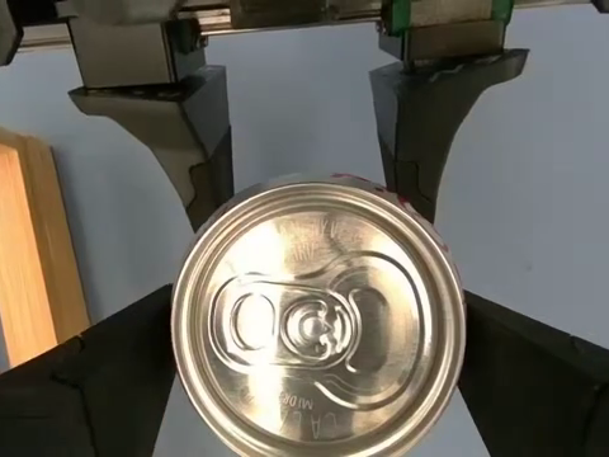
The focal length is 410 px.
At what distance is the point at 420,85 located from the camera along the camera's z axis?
105mm

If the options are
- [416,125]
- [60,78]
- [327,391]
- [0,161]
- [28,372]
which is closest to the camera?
[28,372]

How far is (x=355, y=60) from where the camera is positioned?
0.704 feet

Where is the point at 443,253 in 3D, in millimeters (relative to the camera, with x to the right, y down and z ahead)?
(28, 5, 86)

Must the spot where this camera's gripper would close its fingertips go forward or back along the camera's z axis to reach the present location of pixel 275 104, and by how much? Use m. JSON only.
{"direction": "forward", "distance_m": 0.101}

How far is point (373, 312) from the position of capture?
0.282 ft

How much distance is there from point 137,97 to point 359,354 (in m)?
0.085

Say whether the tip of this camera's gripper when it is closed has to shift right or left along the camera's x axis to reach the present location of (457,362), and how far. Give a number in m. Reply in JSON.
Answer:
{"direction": "right", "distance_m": 0.029}

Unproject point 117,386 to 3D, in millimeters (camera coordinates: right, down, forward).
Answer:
(-32, 27, 67)

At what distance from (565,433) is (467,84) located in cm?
7.9

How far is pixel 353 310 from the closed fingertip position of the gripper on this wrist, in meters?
0.026

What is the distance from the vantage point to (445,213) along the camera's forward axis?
203mm

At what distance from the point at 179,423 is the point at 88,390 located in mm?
151

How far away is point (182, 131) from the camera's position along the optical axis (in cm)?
11.1

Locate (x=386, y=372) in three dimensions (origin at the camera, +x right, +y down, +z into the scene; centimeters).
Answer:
(1.7, 3.0, 8.6)

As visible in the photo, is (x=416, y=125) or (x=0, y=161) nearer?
(x=416, y=125)

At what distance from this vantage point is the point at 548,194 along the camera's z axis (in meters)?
0.203

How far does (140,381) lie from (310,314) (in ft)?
0.117

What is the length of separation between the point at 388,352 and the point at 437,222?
12.8 cm

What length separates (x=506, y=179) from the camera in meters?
0.204

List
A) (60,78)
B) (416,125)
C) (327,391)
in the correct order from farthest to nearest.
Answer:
(60,78) > (416,125) > (327,391)

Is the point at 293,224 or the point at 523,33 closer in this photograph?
the point at 293,224

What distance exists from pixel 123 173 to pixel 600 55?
24.5 centimetres

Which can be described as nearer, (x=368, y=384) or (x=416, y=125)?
(x=368, y=384)

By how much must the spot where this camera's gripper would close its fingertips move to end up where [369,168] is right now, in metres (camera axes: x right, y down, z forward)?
(0.030, -0.050, 0.097)

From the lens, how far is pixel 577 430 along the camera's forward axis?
66mm

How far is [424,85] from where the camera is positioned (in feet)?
0.345
